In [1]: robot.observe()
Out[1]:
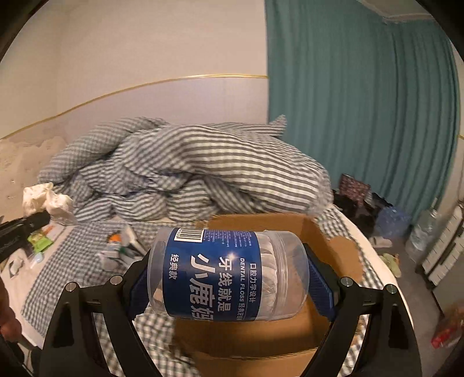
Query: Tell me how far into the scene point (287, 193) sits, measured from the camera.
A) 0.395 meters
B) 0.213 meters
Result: A
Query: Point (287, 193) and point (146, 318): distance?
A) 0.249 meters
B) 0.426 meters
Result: B
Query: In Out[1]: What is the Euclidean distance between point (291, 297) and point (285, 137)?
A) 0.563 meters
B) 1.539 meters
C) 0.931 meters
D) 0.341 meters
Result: B
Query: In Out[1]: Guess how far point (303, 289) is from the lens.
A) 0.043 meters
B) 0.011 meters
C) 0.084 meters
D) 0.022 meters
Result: C
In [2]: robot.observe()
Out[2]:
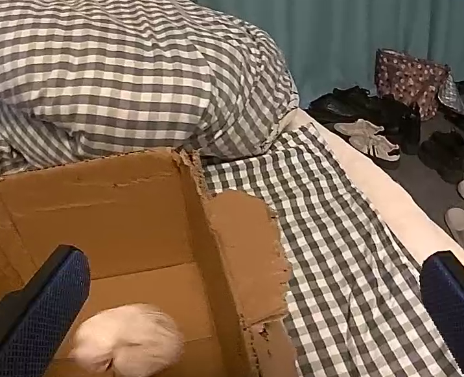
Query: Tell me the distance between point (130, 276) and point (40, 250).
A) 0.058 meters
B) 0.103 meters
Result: B
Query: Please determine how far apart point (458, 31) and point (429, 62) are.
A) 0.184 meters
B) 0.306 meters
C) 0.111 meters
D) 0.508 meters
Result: B
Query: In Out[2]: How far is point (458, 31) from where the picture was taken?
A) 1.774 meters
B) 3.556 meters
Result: A
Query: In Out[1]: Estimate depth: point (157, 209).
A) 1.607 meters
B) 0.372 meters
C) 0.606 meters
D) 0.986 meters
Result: C
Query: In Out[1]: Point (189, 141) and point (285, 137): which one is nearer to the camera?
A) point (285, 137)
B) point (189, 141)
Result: B
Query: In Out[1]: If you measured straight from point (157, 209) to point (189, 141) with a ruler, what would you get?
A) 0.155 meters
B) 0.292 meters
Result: B
